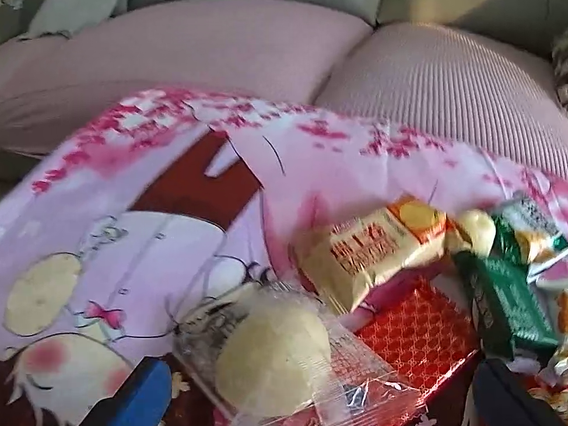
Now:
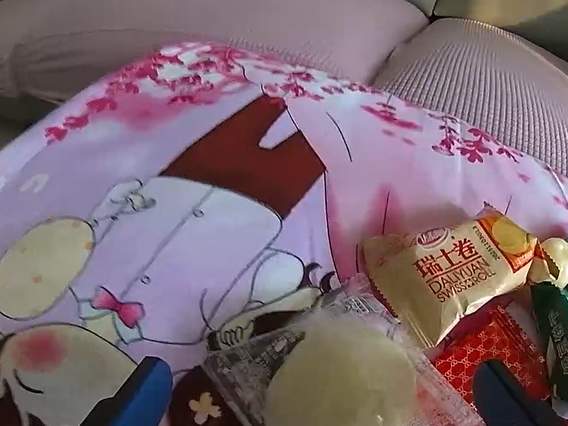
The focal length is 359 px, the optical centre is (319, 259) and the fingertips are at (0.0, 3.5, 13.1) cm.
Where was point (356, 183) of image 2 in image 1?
[287, 193]
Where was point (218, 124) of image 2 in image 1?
[173, 161]
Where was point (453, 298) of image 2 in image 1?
[362, 272]
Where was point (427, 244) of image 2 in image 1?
[339, 233]
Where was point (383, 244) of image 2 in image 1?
[308, 239]
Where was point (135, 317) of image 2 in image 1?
[118, 320]
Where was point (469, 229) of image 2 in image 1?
[378, 214]
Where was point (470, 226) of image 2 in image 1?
[380, 212]
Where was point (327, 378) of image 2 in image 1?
[257, 347]
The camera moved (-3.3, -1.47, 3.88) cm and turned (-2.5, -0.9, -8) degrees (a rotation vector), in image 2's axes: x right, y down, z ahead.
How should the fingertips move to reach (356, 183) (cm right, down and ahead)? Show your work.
In image 1: (287, 193)
Lens distortion: small
Without the rotation = (287, 193) rotated by (2.5, 0.9, 8) degrees = (303, 173)
Shift in x = 303 - 356 = -53 px
Pixels from centre = 303 - 319 = -16 px
Depth = (focal length * move right - pixels from centre * move ahead) / shift = (359 * (-3.3) - (-16) * 3.88) / (-53) = (-1184.7 - (-62.08)) / (-53) = -1122.62 / (-53) = 21.2 cm
Right of the camera = (x - centre x) * depth / focal length = (356 - 319) * 21.2 / 359 = 2.2 cm
Down from the camera = (y - centre y) * depth / focal length = (183 - 259) * 21.2 / 359 = -4.5 cm
Offset = (right, down, depth) - fingertips = (2.2, -4.5, 21.2) - (0.0, 3.5, 13.1) = (2.2, -8.0, 8.1) cm
Between the fingers? no
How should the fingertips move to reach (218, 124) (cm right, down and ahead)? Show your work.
In image 1: (173, 161)
Lens distortion: too large to triangulate
Depth: about 22.2 cm
Right of the camera: about -6.8 cm
Down from the camera: about -9.1 cm
Offset = (right, down, depth) - fingertips = (-6.8, -9.1, 22.2) - (0.0, 3.5, 13.1) = (-6.8, -12.6, 9.1) cm
Between the fingers? no
